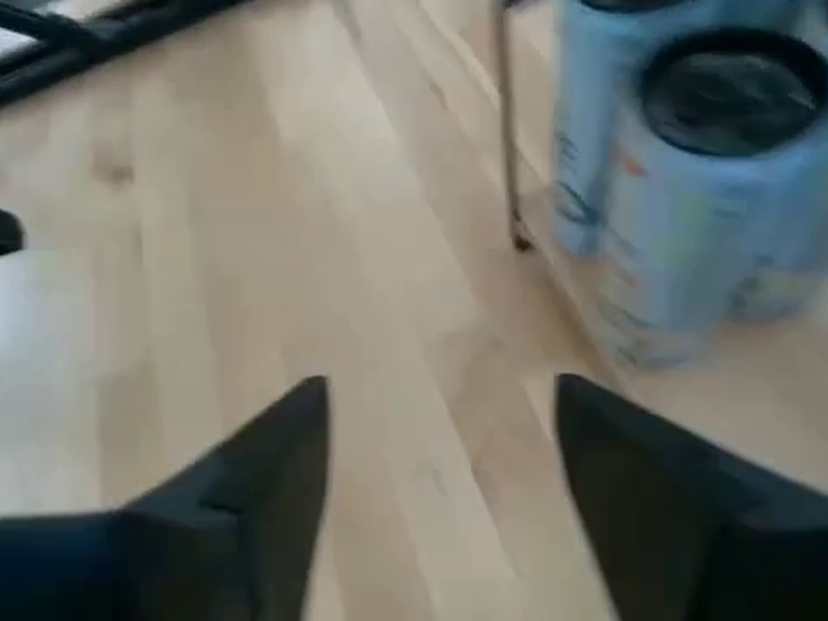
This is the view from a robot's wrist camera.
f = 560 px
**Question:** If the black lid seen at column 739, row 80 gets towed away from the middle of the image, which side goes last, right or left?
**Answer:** left

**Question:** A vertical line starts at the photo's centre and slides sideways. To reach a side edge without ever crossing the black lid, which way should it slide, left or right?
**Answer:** left

